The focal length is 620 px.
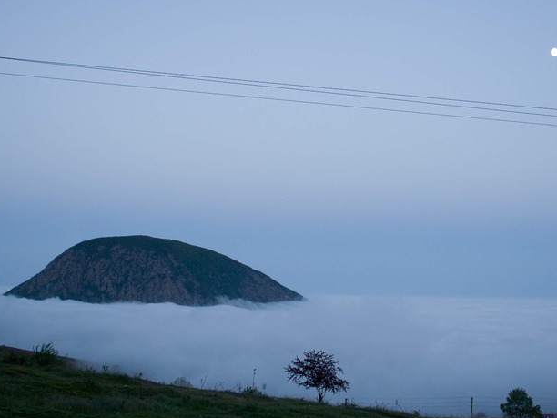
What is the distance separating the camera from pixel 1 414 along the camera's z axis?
1339 centimetres

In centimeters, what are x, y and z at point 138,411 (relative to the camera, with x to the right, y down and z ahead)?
(-360, 528, 1667)

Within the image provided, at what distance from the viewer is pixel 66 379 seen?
23028 millimetres

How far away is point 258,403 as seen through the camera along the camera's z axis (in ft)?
73.6

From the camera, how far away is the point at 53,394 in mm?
17887

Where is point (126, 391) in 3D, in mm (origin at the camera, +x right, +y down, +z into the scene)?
(-5081, 6148, 21614)

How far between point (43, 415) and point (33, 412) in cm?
32

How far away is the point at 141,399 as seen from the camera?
1960 centimetres

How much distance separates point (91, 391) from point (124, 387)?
2.21 metres

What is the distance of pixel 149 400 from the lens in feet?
64.0

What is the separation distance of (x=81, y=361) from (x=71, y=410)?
19.8 meters

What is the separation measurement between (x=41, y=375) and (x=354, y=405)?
43.8 feet

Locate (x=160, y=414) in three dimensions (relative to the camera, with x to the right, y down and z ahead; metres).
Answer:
(-2.97, 5.26, 16.28)

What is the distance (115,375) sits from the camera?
1087 inches

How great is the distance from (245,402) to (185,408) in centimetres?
407

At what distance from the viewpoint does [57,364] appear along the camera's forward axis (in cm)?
2970

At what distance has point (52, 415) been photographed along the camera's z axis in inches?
550

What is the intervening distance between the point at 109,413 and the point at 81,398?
2.37 metres
